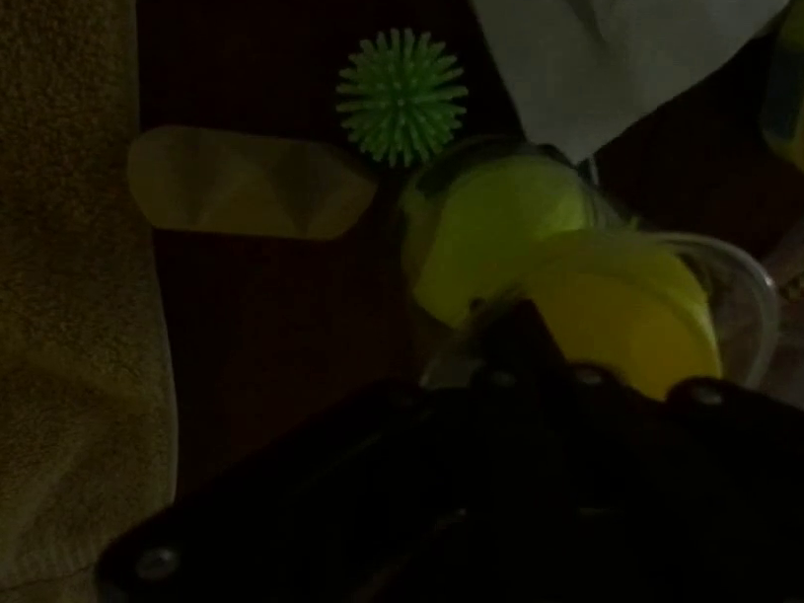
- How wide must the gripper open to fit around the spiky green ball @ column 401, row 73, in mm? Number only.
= 37
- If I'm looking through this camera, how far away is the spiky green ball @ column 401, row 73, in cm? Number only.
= 21.7
